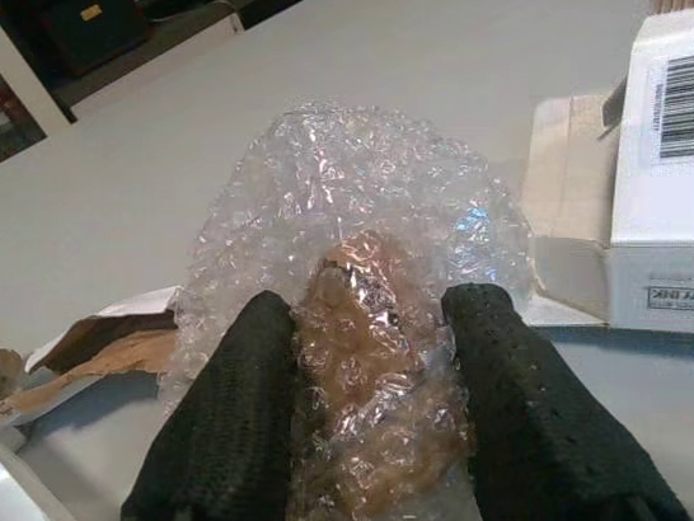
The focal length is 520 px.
Measured from the camera, the point at x=106, y=394 is 6.6 inches away.
Measured from the camera, the closer of the point at x=258, y=379 and the point at x=324, y=294 is the point at x=258, y=379.
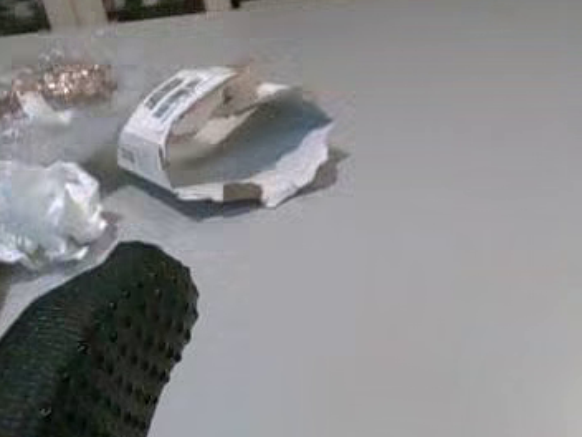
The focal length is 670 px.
Measured from the camera, the point at x=367, y=310 is 9.1 inches away.
Measured from the camera, the closer of the point at x=78, y=361 and the point at x=290, y=139 is the point at x=78, y=361.
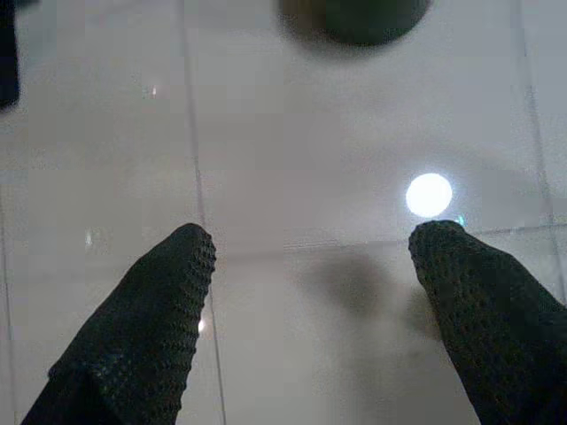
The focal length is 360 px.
Measured from the camera, the point at x=464, y=320 is 3.0 inches away.
Measured from the camera, the closer of the point at x=438, y=269 and the point at x=309, y=281 is the point at x=438, y=269.
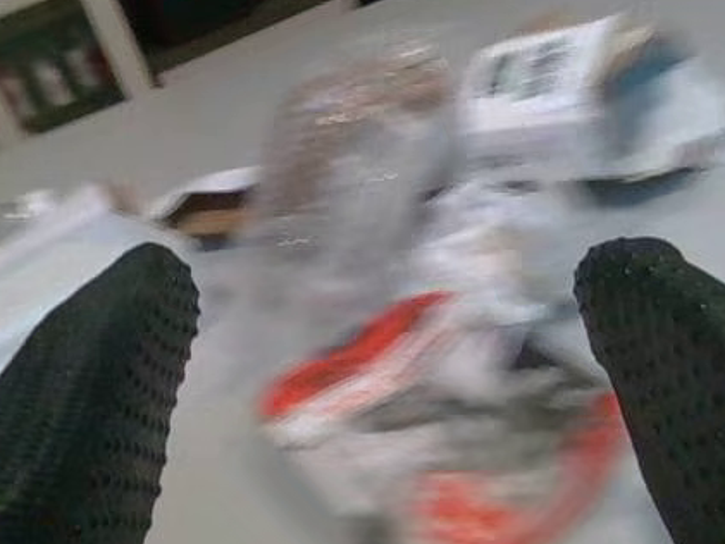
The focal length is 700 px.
Measured from the camera, the point at x=651, y=432 is 3.5 inches away.
Measured from the camera, the closer of the point at x=405, y=333 and the point at x=355, y=66 is the point at x=405, y=333.
